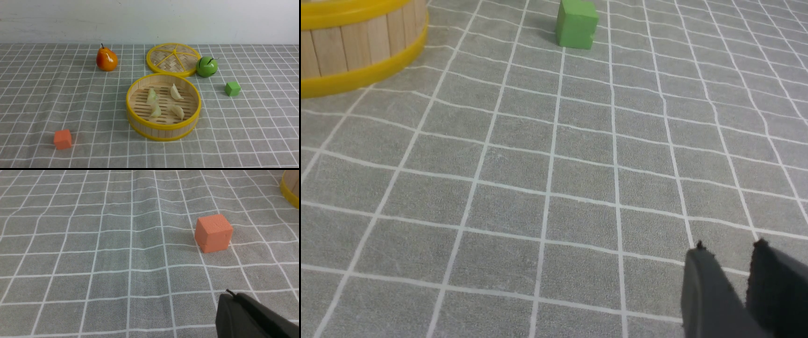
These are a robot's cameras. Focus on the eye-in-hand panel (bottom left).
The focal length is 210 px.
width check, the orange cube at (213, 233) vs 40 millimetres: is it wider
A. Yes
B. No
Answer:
A. Yes
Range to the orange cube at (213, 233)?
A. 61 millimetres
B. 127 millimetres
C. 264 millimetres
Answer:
C. 264 millimetres
